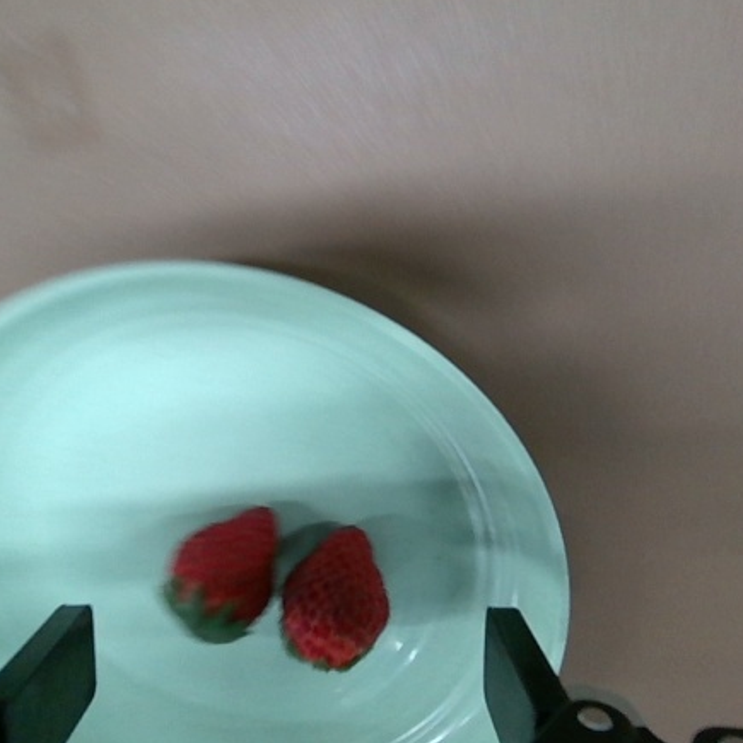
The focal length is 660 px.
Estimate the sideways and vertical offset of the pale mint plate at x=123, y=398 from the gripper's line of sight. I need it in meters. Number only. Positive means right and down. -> -0.050, -0.052
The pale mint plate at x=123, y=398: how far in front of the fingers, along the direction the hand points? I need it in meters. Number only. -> 0.031
